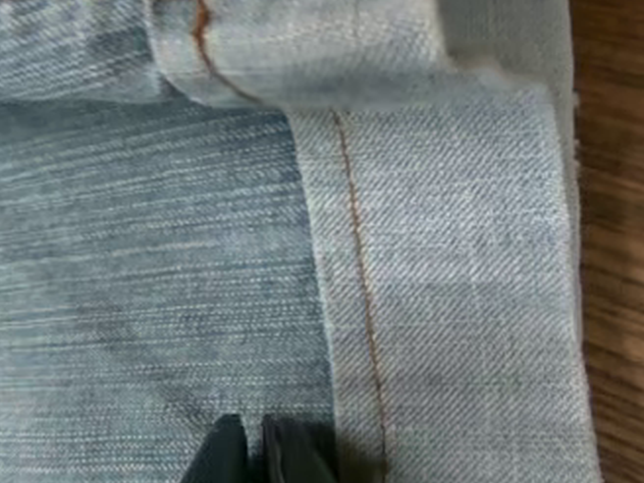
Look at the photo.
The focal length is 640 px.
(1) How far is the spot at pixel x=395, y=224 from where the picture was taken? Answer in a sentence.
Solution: From where the picture was taken, the spot at pixel x=395, y=224 is about 10 centimetres away.
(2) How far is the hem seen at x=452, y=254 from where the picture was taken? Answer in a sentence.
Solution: From where the picture was taken, the hem seen at x=452, y=254 is about 10 centimetres away.
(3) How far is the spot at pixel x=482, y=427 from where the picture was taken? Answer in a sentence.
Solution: From where the picture was taken, the spot at pixel x=482, y=427 is about 10 centimetres away.
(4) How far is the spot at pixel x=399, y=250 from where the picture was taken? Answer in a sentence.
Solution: From where the picture was taken, the spot at pixel x=399, y=250 is about 10 centimetres away.
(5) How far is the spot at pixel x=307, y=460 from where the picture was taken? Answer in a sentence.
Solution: From where the picture was taken, the spot at pixel x=307, y=460 is about 8 centimetres away.
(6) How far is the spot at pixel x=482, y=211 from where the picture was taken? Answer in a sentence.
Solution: From where the picture was taken, the spot at pixel x=482, y=211 is about 9 centimetres away.
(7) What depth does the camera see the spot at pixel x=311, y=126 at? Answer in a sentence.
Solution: The spot at pixel x=311, y=126 sits 10 centimetres from the camera.
